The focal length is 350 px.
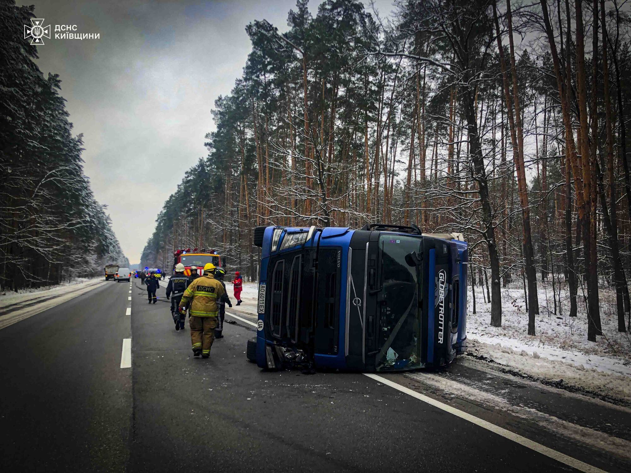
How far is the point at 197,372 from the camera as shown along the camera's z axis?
5.57 meters

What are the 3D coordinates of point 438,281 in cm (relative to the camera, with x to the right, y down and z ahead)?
(187, 69, 535)

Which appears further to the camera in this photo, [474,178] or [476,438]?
[474,178]

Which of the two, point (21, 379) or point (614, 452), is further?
point (21, 379)

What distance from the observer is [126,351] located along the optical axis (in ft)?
23.1

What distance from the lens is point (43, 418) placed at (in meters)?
3.71

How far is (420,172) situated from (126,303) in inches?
646

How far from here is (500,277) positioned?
37.7 ft

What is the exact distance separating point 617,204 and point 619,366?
10.7 meters

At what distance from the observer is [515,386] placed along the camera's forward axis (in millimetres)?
4910

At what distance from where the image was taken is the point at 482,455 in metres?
2.94

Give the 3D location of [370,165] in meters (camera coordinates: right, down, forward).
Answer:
(4.34, -5.57, 27.50)

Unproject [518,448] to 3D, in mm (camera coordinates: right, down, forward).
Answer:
(1780, 1855, 3074)

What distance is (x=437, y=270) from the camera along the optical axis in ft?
17.6

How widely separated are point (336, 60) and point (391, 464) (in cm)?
1832

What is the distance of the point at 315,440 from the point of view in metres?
3.21

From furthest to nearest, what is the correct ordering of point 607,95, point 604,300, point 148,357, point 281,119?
point 281,119
point 604,300
point 607,95
point 148,357

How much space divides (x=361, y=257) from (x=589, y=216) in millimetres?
7264

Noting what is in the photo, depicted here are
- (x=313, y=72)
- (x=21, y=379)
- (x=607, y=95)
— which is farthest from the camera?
(x=313, y=72)

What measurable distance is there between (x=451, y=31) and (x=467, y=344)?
10184 millimetres

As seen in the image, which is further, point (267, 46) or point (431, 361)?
point (267, 46)

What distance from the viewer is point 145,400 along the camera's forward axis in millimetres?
4285

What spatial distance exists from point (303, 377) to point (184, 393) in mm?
1692
